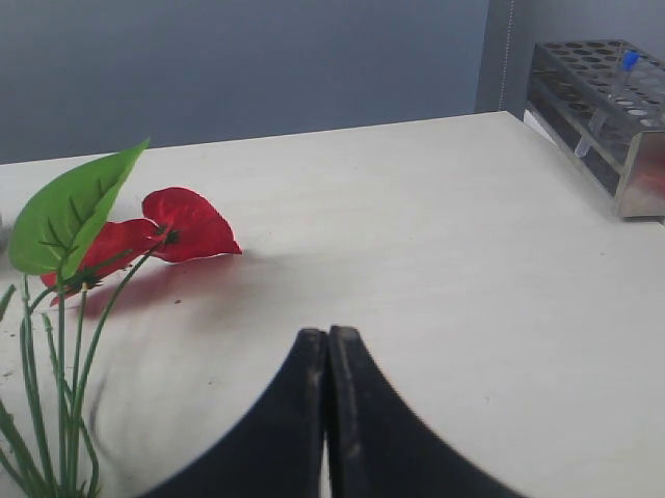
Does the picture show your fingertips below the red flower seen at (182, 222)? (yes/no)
yes
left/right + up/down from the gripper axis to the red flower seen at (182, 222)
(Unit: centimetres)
left 11.2, then down 6.3
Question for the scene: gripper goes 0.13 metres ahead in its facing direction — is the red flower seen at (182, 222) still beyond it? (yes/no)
yes
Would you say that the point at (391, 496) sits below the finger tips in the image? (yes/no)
yes
